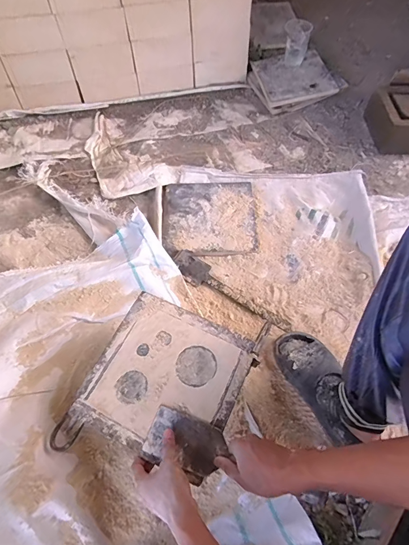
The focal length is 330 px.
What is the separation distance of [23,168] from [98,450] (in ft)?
2.603

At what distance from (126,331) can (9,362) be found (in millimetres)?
247

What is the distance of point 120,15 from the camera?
3.189 ft

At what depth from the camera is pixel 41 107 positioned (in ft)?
3.725

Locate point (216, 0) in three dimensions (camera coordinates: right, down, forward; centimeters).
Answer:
(3.4, -79.6, 98.0)

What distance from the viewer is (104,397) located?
0.561 meters

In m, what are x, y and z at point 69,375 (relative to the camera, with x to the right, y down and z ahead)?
(-0.274, 0.209, 0.681)

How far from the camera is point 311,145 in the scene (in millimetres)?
1067

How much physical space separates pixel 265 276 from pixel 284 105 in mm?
660

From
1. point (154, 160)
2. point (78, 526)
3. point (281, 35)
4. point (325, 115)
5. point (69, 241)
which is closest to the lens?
point (78, 526)

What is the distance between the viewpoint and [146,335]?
620 millimetres

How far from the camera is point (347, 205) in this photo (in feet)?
3.006

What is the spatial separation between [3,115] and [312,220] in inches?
41.58

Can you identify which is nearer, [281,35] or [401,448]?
[401,448]

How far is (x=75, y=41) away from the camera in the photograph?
1008mm

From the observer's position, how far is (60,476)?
56.9 centimetres

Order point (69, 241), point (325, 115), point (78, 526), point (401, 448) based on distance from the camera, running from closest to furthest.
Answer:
point (401, 448), point (78, 526), point (69, 241), point (325, 115)

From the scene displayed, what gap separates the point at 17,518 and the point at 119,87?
118.6 centimetres

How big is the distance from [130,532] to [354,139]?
116.2 centimetres

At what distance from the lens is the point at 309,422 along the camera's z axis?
0.652m

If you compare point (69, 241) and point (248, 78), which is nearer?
point (69, 241)

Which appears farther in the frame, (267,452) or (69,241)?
(69,241)

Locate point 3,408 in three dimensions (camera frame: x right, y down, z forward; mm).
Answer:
(-362, 246, 604)
